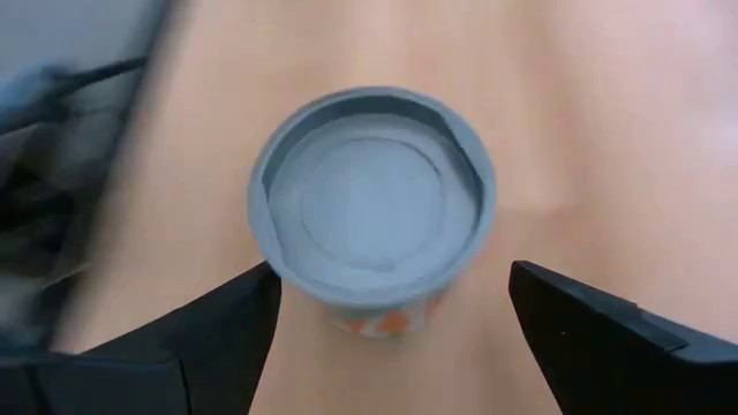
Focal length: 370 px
Prompt: Which is at less depth: the spot at (418,57) or the can at (375,213)?
Response: can at (375,213)

Prompt: What is the distance between the spot at (123,85) and the can at (375,213), measured point to point (millimetres)? Leave out the unit.
Response: 177

Prompt: Which is the closer of the two, the spot at (123,85) or the spot at (331,120)?
Response: spot at (331,120)

